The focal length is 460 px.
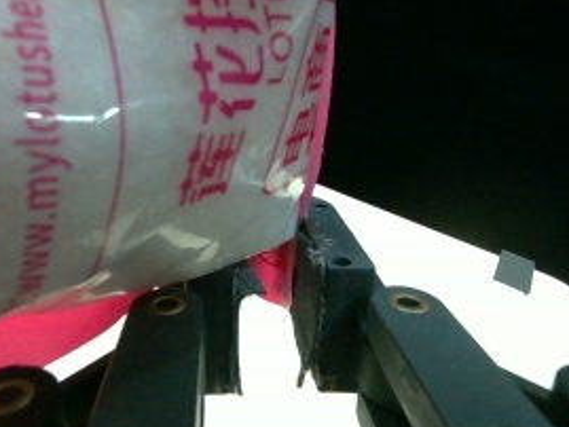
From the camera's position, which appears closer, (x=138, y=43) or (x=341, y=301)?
(x=138, y=43)

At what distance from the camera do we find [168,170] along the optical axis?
2.31 inches

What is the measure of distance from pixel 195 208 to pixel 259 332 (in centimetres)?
15.0

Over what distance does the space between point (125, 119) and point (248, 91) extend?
18 mm

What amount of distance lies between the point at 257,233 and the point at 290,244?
1.3 centimetres

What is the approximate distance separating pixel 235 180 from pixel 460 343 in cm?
3.8

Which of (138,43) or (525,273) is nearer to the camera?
(138,43)

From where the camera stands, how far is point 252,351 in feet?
0.647

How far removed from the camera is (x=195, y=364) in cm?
5.8

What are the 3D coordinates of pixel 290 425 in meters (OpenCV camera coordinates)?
(0.002, 0.077, 0.171)

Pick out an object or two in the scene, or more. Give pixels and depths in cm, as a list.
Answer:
- bag [37, 104]: 4.4 cm

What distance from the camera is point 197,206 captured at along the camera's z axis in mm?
67

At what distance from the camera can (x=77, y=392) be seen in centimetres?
6.0

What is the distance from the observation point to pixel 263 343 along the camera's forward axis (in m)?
0.202

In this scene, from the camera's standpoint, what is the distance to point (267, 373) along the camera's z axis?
189mm

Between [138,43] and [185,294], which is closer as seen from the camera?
[138,43]

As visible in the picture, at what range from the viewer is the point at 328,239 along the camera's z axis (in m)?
0.087

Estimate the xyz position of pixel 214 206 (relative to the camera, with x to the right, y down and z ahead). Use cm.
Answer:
(-1.1, -0.1, 6.9)
